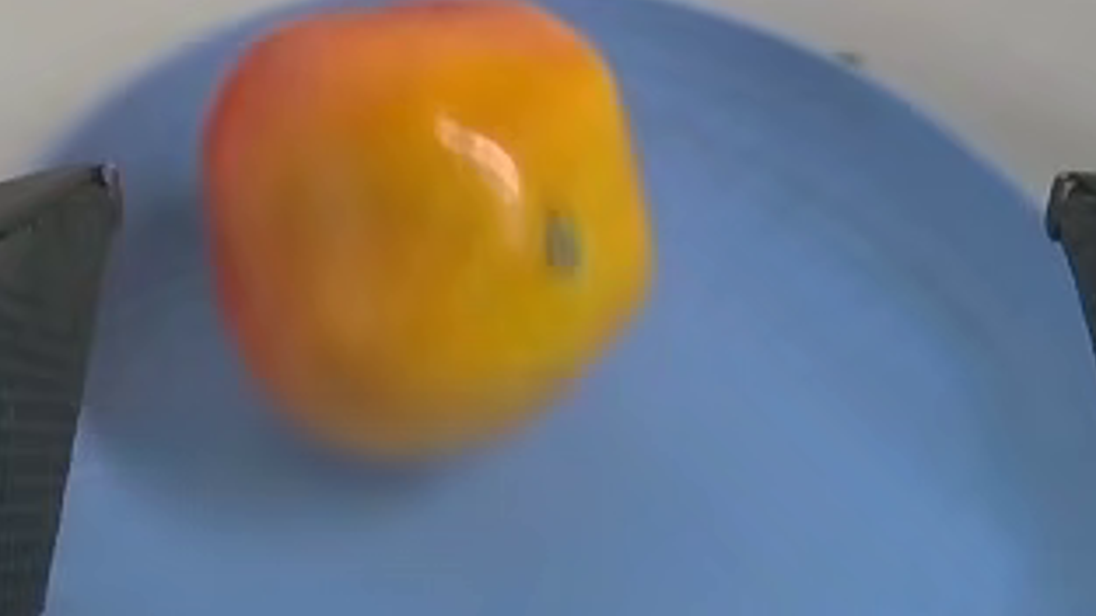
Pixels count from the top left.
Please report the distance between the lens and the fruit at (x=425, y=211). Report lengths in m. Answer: 0.181 m.
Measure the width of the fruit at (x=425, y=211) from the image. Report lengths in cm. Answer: 6.2 cm.
